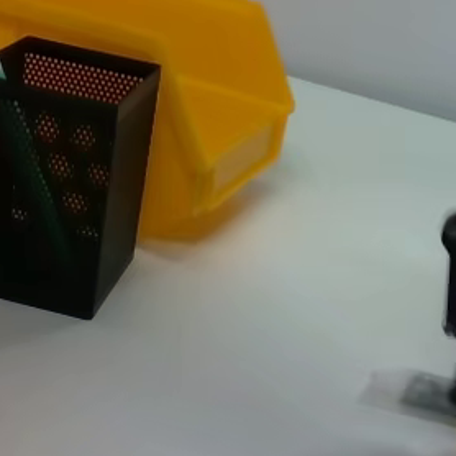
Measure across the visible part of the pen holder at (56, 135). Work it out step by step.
Physical size ≈ 12.9 cm
Edges: (28, 303), (67, 45)
Size in pixels = √((67 − 28)² + (303 − 45)²) = 261 px
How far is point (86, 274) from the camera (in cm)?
46.2
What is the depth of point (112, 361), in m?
0.442
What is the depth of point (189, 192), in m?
0.531
